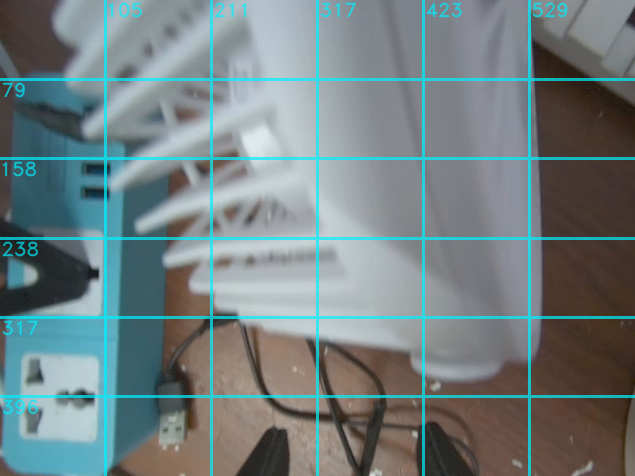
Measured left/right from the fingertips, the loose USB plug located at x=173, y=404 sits 8.7 cm left.
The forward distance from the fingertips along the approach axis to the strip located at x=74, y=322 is 4.6 cm.
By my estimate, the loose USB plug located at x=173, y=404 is 15.9 cm from the camera.
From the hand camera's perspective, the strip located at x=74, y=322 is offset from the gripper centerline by 0.8 cm up.
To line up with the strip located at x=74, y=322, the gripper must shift left.
